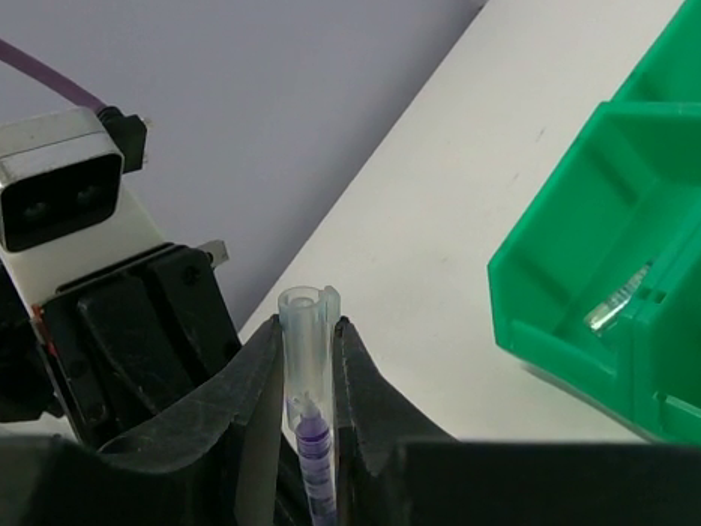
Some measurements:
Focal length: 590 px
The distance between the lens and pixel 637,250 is 41.6 centimeters.
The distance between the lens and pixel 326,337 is 14.5 centimeters.
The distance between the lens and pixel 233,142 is 80.2 centimeters.
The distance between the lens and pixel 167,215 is 78.0 centimeters.
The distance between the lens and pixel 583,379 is 35.5 centimeters.
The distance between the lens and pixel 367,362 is 11.3 centimeters.
